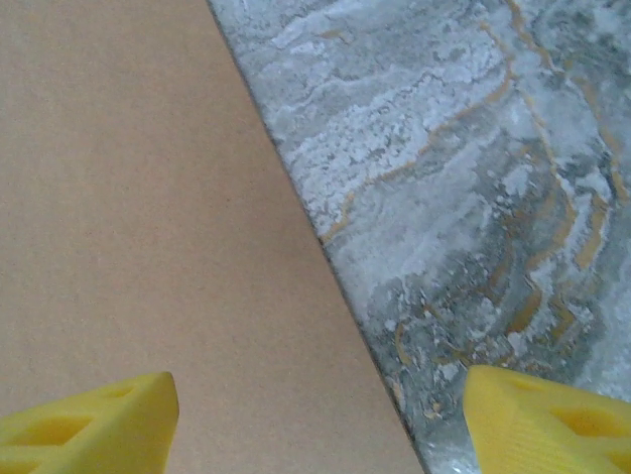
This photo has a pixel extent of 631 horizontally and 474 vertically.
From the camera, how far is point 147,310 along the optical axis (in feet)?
0.491

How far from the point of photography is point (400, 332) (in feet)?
0.383

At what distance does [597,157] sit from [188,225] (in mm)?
125

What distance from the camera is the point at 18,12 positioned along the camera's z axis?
16.8 centimetres

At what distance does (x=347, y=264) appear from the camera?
0.122 metres

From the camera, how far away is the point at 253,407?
0.135m

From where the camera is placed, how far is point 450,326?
0.112 m

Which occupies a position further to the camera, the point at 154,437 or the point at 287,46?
the point at 287,46

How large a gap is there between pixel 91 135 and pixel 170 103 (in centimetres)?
4.1

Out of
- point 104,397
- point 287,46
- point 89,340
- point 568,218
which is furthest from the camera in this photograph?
point 89,340

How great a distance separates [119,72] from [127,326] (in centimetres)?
9.8

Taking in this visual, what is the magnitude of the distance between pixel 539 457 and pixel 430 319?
5.1 centimetres

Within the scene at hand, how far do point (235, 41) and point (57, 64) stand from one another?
8.5cm

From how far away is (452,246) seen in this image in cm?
11.1

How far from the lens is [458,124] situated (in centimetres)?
10.9

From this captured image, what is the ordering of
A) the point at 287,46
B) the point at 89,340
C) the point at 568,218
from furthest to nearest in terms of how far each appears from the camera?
the point at 89,340
the point at 287,46
the point at 568,218

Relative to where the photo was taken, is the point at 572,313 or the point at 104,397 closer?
the point at 104,397

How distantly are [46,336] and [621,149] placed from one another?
0.216m

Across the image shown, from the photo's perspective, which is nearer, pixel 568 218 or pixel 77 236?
pixel 568 218

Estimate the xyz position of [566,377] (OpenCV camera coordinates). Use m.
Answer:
(0.066, 0.037, 0.102)

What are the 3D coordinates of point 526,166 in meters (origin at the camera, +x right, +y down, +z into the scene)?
(0.056, -0.019, 0.103)

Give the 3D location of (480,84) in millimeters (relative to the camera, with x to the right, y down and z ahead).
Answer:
(45, -42, 106)

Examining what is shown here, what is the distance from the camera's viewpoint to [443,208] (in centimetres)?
11.1
